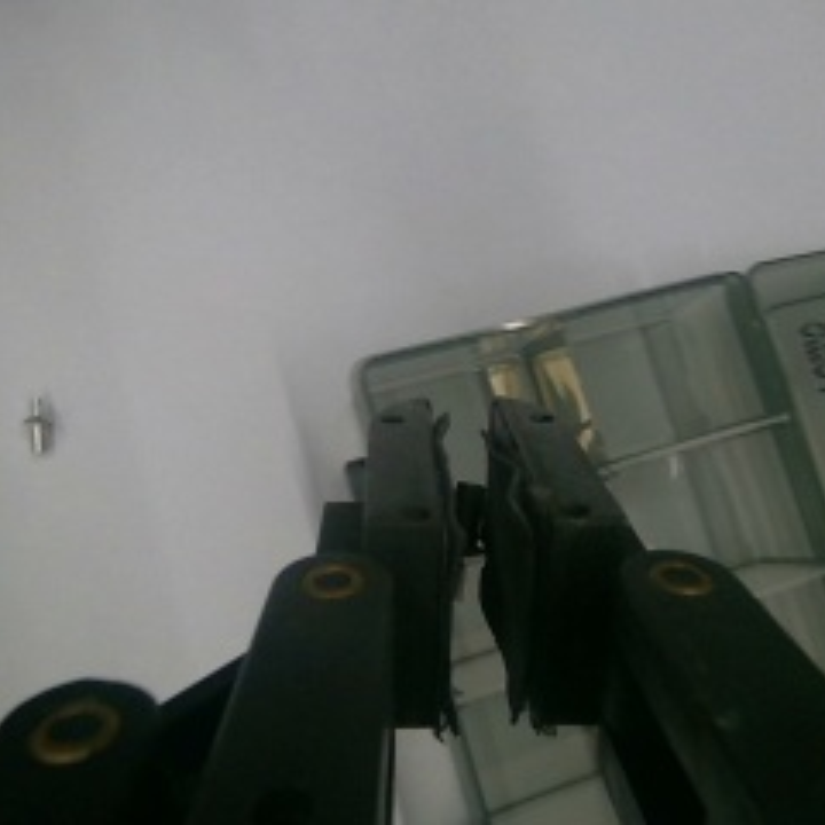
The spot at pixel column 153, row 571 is 0 inches above the table.
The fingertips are 5 inches off the table.
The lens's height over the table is 10 inches.
